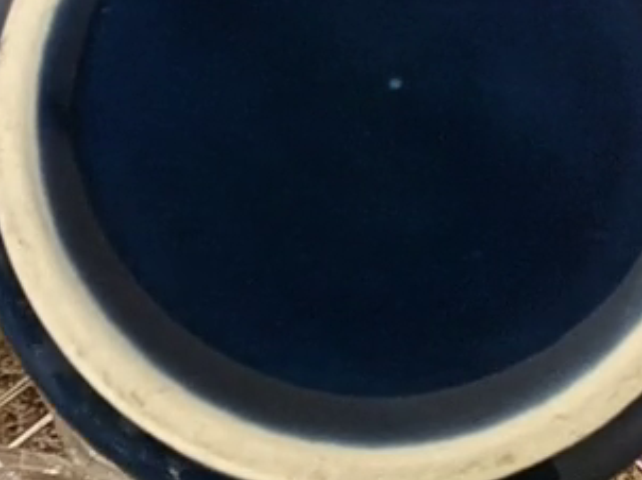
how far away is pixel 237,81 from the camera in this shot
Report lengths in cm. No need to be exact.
8 centimeters

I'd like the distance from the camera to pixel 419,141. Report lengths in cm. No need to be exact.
8 centimeters

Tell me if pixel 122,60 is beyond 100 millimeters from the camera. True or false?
false

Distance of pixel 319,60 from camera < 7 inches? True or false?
true

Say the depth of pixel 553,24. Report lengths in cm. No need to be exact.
8 centimeters

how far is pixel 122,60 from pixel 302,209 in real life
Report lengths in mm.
27 millimeters

